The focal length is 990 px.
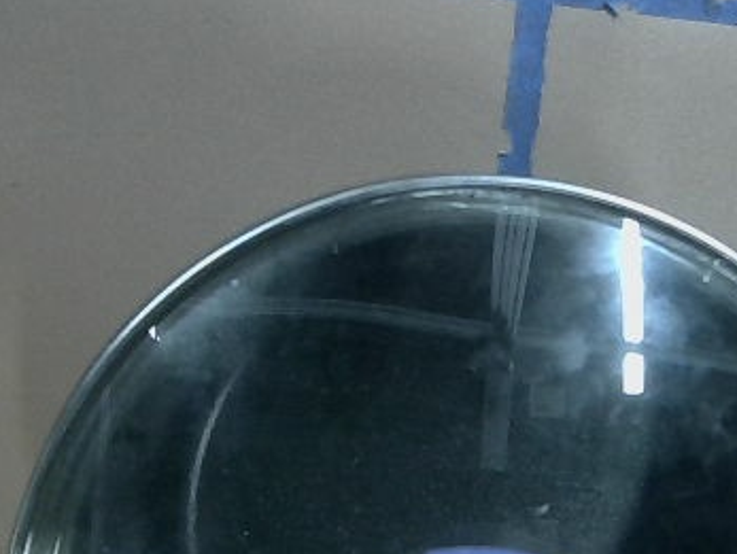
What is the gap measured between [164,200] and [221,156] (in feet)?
0.067

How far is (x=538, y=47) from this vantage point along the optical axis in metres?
0.273

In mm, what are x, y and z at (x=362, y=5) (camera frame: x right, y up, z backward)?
(-2, 76, -277)

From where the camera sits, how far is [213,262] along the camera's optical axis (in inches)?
8.94

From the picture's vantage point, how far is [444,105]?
0.901ft

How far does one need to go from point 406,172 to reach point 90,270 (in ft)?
0.303

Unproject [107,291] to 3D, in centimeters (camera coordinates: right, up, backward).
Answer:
(-7.3, -0.4, -28.2)

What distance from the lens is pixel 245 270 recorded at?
0.757 feet

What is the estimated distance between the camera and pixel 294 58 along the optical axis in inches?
10.95

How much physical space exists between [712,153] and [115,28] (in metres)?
0.170

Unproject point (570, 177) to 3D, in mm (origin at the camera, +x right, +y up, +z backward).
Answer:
(56, 28, -271)

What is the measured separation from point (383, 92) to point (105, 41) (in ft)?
0.260

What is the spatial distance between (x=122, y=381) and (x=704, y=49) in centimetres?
17.7

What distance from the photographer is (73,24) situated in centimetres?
28.4

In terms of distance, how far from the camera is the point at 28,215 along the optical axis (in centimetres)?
28.4

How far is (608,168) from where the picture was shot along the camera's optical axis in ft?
0.888

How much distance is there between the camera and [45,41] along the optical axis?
284 mm

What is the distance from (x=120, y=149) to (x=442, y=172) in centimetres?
9.1
